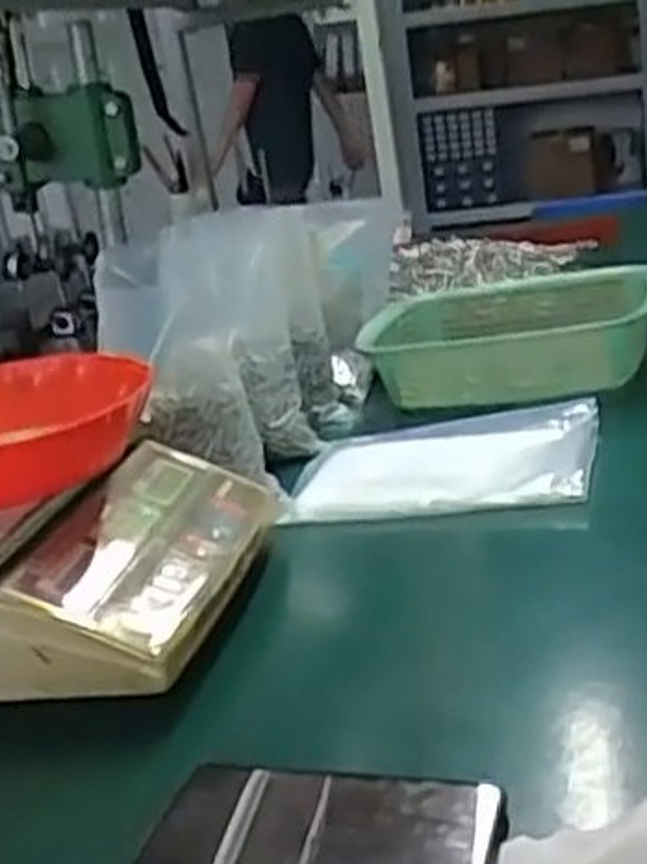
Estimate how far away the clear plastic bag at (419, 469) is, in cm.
95.9
